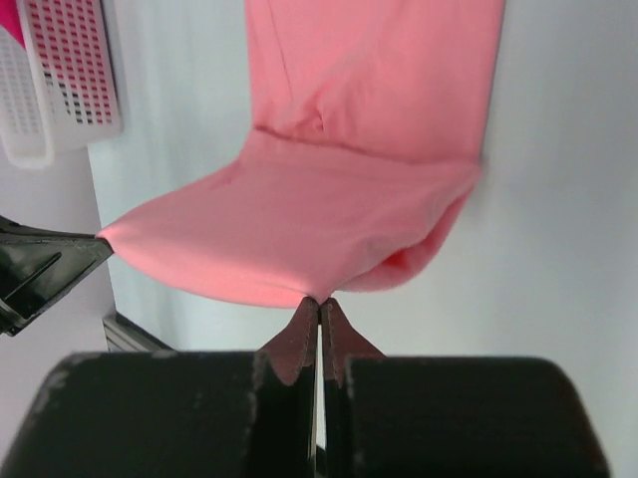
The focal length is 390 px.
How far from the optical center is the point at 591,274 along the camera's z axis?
0.773 ft

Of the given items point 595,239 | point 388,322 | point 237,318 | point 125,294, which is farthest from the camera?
point 125,294

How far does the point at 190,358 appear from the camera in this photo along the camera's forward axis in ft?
0.125

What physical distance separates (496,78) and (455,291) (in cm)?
15.6

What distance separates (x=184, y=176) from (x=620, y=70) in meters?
0.467

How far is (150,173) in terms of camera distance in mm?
569

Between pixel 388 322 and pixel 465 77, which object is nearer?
pixel 465 77

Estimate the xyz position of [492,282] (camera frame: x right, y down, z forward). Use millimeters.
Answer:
(124, 25, 277)

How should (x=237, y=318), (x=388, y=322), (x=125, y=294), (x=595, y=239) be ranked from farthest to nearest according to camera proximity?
(x=125, y=294), (x=237, y=318), (x=388, y=322), (x=595, y=239)

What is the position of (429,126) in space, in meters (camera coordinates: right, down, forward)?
(0.074, -0.087, 0.267)

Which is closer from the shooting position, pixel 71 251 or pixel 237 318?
pixel 71 251

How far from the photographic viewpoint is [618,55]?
0.202m

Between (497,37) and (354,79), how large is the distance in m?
0.102

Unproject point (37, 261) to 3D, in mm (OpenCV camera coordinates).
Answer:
(-230, 10, 294)

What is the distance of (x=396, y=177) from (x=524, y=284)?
11.7 cm

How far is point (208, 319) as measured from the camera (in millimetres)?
547

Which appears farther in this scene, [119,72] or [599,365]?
[119,72]

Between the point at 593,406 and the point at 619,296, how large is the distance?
8.2cm

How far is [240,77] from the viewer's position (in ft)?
1.284

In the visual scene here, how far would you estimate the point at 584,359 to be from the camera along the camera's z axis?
250 millimetres

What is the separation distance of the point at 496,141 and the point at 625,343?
0.496 ft

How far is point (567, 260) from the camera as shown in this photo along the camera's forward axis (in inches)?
9.55

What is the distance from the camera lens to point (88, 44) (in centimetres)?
48.9
